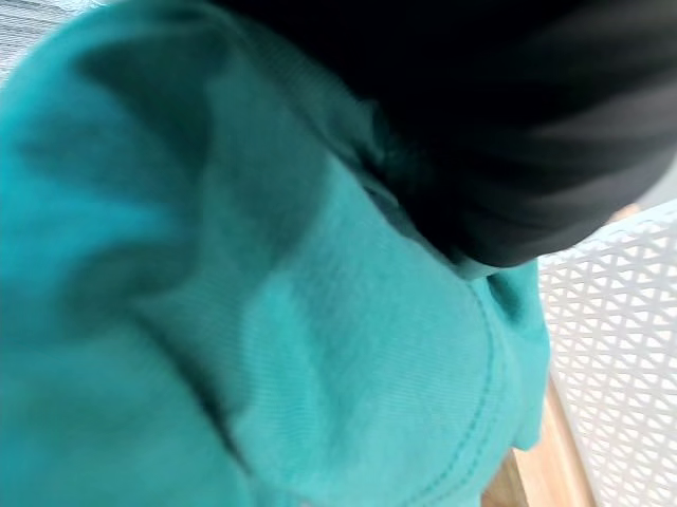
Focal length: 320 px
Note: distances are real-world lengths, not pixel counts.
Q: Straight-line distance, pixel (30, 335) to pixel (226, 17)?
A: 5.8 centimeters.
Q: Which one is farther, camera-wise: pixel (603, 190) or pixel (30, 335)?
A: Pixel (603, 190).
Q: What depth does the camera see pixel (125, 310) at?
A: 4.5 centimeters.
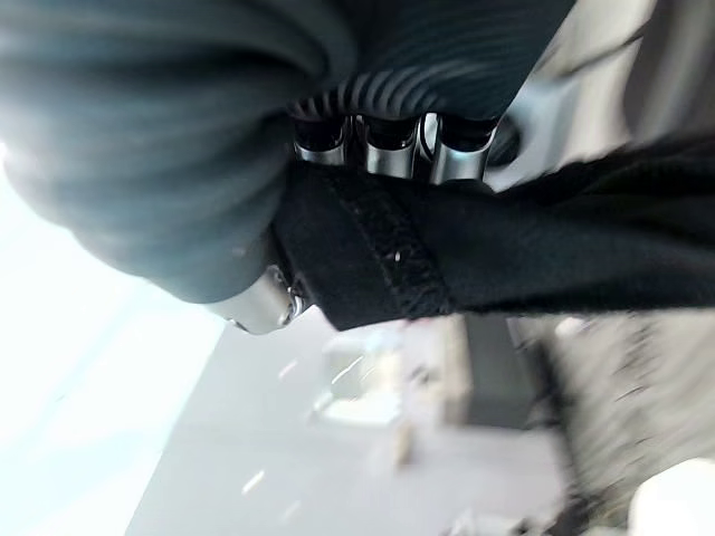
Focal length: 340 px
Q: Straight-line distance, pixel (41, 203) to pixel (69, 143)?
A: 1.6 centimeters.
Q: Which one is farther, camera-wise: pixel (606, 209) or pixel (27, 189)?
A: Pixel (606, 209).
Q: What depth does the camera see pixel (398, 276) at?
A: 8.0 centimeters.
